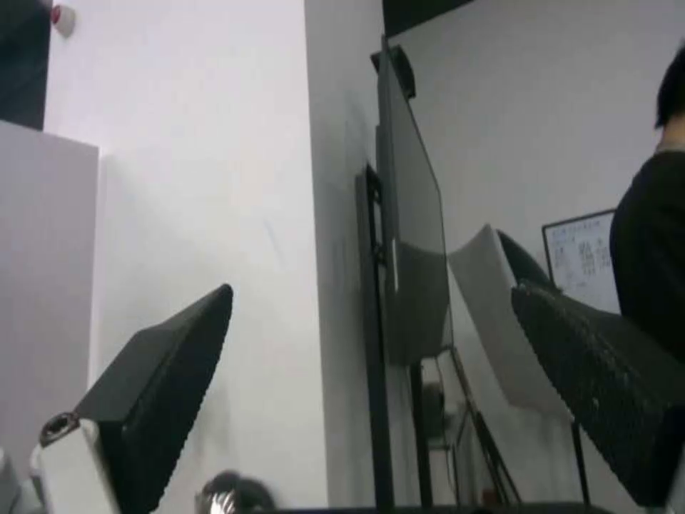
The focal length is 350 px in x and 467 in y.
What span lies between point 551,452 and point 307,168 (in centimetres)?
287.1

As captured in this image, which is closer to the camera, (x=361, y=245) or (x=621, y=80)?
(x=361, y=245)

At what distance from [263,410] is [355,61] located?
1.02 metres

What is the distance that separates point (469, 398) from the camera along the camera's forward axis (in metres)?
2.63

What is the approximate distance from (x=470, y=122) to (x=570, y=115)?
0.77 meters

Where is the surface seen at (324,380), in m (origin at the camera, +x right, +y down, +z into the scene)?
(-0.054, 0.222, 0.853)

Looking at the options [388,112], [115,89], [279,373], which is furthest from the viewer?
[115,89]

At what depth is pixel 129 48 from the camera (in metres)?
1.25

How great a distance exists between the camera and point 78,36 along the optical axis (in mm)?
1383

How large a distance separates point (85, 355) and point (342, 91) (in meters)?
1.09

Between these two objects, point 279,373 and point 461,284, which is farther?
point 461,284

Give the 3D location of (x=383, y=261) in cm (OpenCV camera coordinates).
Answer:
(10.9, 0.5, 101.8)

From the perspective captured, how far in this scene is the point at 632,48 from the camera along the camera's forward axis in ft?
8.66

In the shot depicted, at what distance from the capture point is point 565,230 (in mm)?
2340

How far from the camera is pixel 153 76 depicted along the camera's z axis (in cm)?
117.6

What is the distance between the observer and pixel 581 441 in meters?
2.22

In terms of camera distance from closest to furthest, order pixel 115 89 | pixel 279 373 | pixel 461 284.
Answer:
pixel 279 373 < pixel 115 89 < pixel 461 284

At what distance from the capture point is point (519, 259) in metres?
1.62

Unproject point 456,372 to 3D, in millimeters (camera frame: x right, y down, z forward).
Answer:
(878, 674, 2772)

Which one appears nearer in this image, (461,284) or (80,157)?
(80,157)

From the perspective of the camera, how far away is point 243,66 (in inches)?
40.50

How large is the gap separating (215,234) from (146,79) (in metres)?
0.55

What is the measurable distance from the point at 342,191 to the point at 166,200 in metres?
0.56
